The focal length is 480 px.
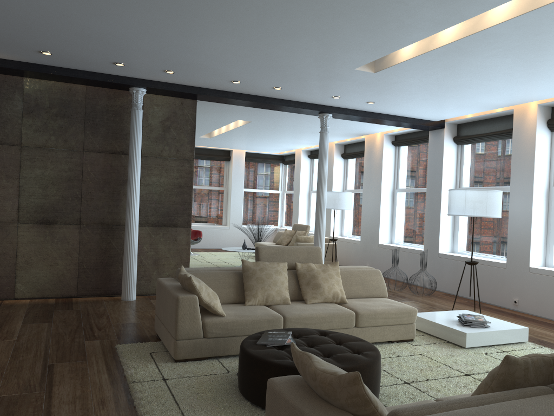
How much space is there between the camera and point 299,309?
468cm

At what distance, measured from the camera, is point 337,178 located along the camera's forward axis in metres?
12.1

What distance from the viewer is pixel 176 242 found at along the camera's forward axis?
23.3 ft

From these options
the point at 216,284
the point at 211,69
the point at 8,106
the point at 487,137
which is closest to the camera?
the point at 216,284

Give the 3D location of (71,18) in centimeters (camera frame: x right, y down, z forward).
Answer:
(-187, -172, 436)

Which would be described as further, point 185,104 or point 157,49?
point 185,104

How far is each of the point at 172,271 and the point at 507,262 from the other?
5.01 m

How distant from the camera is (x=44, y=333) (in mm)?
4815

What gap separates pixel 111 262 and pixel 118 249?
202mm

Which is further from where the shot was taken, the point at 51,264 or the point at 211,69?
the point at 51,264

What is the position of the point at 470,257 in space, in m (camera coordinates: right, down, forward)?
(3.23, 0.82, 8.01)

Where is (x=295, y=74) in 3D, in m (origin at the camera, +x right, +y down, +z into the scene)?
(0.22, -1.63, 5.87)

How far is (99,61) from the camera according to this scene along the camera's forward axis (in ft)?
18.7

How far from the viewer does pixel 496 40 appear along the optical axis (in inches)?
174

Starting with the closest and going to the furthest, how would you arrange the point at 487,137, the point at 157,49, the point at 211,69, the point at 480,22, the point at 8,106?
the point at 480,22 < the point at 157,49 < the point at 211,69 < the point at 8,106 < the point at 487,137

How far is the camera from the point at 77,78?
6163 millimetres

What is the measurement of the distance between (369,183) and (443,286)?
9.93ft

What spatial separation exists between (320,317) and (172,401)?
175 centimetres

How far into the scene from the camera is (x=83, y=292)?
21.6 feet

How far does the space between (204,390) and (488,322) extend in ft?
10.7

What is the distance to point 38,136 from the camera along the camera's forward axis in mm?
6323

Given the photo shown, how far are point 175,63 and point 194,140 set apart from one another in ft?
5.50

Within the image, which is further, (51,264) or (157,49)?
(51,264)
